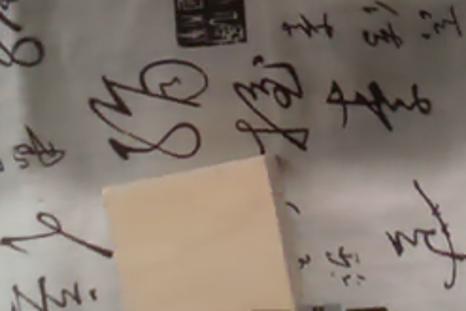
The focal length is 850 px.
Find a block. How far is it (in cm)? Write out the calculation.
Pixel: (202, 259)
Edges: (118, 269), (281, 238)
Apparent size = √((281 − 118)² + (269 − 238)²) = 166 px
Real size ≈ 6.0 cm
Depth = focal length × real size ÷ apparent size = 850 × 6.0 ÷ 166 = 30.7 cm
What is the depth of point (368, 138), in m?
0.369
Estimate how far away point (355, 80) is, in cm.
36.9
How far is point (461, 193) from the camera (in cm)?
36.4
